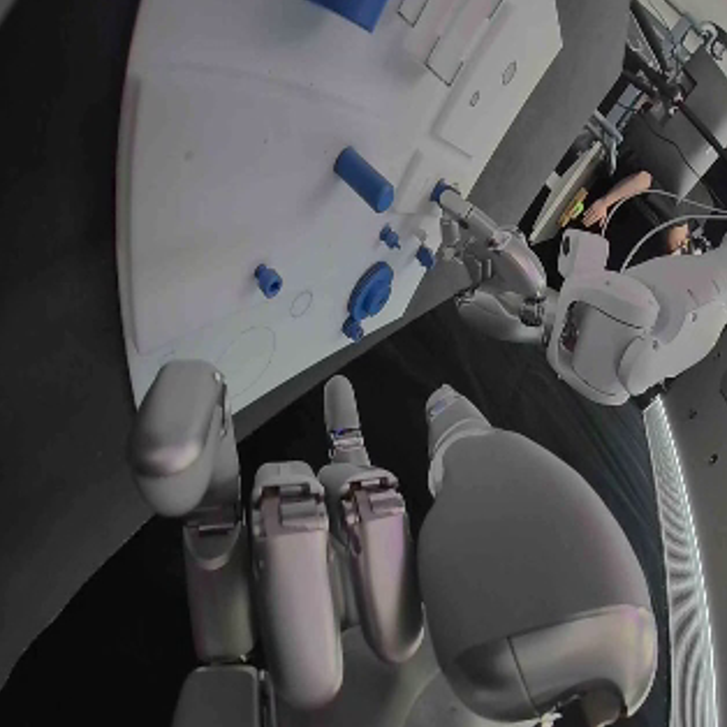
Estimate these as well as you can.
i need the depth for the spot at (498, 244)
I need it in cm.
The depth of the spot at (498, 244) is 28.8 cm.

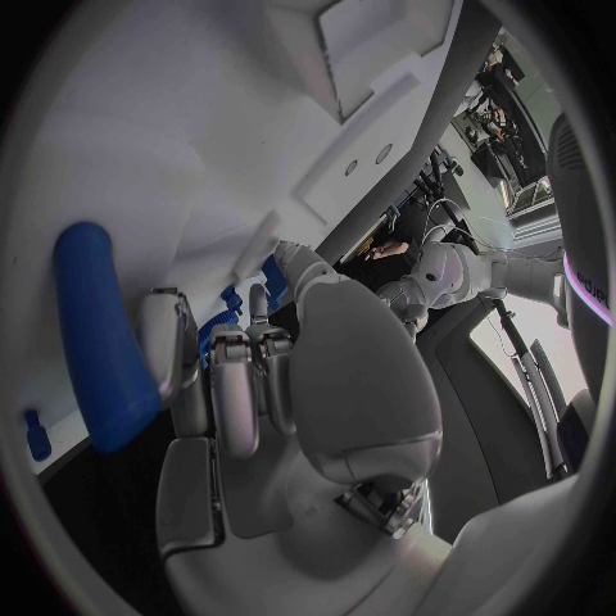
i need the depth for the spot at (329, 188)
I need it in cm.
The depth of the spot at (329, 188) is 11.9 cm.

